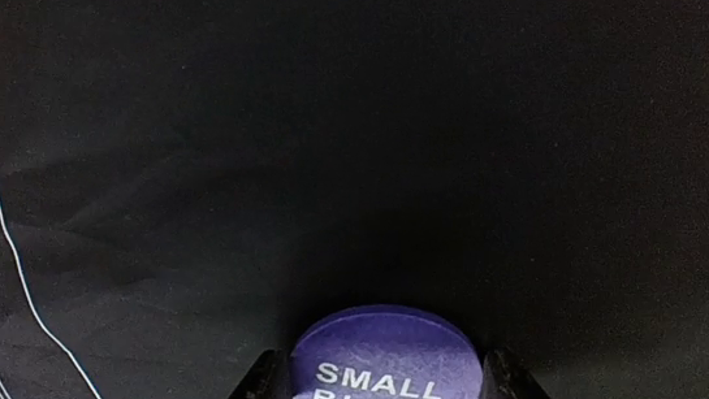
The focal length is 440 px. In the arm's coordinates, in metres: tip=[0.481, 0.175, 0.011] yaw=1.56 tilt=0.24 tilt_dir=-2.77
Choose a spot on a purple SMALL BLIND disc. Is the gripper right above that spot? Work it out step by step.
Purple SMALL BLIND disc: pixel (387, 377)
Spot straight below the gripper: (388, 371)
Offset right in the picture ≈ 0.000 m
Offset up in the picture ≈ 0.003 m
Picture right, in the arm's axes = (cos(yaw), sin(yaw)) = (cos(1.56), sin(1.56)) = (0.011, 1.000)
Picture up, in the arm's axes = (-sin(yaw), cos(yaw)) = (-1.000, 0.011)
Move = offset right * picture right + offset up * picture up = 0.000 * (0.011, 1.000) + 0.003 * (-1.000, 0.011) = (-0.003, 0.000) m
Goal = tip + move = (0.481, 0.175) + (-0.003, 0.000) = (0.478, 0.175) m
Distance to move = sqrt((-0.003)^2 + 0.000^2) = 0.003 m
Lined up (within 0.02 m)? 0.003 < 0.02, so yes
